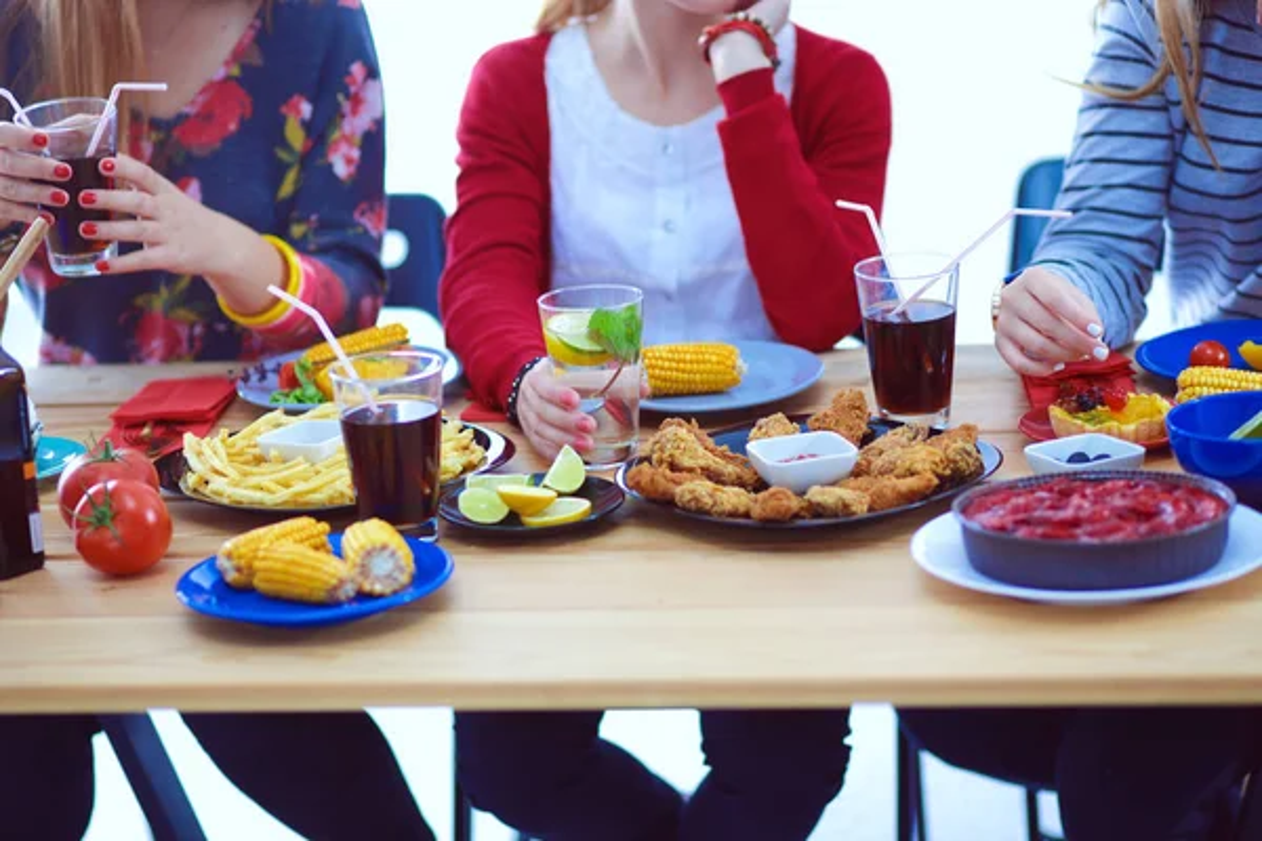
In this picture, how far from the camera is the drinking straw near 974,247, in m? 1.761
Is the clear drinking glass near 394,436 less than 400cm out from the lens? yep
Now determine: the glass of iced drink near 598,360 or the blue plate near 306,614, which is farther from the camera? glass of iced drink
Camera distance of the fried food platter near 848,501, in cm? 166.7
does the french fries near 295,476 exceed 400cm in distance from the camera nope
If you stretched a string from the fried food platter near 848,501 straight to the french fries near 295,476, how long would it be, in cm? 43.3
